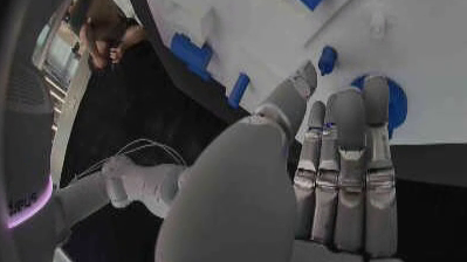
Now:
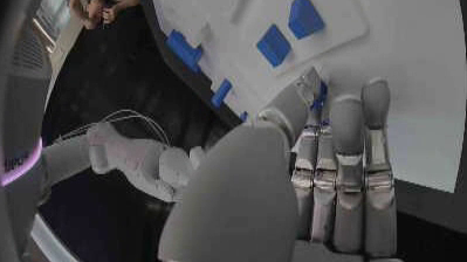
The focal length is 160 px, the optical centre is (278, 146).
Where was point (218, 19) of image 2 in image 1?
out of view
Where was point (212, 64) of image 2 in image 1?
[223, 64]
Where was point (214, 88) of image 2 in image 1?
[228, 92]
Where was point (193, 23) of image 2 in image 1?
[195, 10]
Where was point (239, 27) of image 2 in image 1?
out of view
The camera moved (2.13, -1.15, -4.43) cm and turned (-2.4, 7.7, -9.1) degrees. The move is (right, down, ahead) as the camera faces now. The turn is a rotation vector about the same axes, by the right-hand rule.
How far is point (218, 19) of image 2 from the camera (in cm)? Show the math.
Same point in image 1: out of view, so can't triangulate
Depth by eye ≈ 14.7 cm
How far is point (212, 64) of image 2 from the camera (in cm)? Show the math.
Same point in image 1: (223, 64)
Lens distortion: too large to triangulate
Depth by eye ≈ 25.9 cm
